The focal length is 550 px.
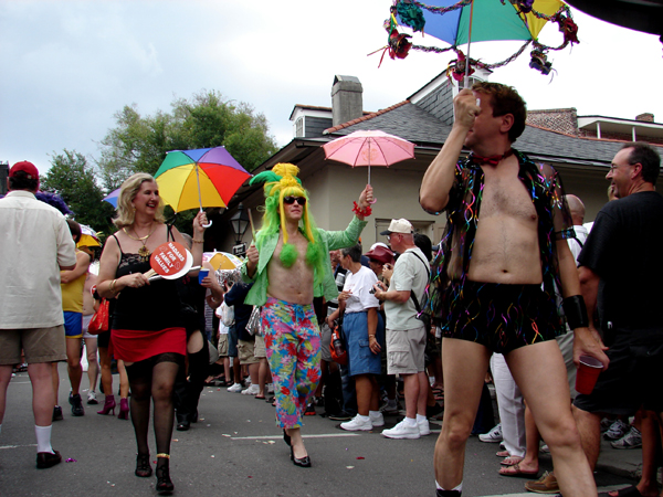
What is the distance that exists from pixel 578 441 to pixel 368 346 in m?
3.82

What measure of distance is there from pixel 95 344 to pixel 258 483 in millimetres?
4216

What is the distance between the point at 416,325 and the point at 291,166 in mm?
2035

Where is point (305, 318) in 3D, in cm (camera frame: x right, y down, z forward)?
(-21, 57, 450)

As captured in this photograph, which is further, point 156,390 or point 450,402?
point 156,390

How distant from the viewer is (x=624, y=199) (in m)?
3.28

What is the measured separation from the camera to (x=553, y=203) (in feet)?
8.43

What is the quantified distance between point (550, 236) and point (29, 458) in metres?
4.07

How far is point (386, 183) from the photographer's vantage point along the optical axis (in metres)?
13.4

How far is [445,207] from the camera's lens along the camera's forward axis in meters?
2.54

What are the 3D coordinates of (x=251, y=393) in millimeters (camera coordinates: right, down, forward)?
(-1335, 2422, 9203)

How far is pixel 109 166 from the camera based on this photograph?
137ft

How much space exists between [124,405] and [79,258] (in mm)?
1735

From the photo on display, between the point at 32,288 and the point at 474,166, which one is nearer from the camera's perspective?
the point at 474,166

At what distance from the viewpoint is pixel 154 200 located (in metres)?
4.00

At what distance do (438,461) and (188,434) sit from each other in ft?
11.6

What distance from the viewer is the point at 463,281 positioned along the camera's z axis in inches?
97.9

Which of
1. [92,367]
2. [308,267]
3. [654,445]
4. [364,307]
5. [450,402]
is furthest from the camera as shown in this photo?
[92,367]

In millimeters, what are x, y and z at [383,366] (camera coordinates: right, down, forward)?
(620, 1390, 6520)

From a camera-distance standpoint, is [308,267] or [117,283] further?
[308,267]

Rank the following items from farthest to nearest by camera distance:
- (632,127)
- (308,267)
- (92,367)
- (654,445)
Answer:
(632,127) → (92,367) → (308,267) → (654,445)

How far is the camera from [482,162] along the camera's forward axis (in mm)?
2656

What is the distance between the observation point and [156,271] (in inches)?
140
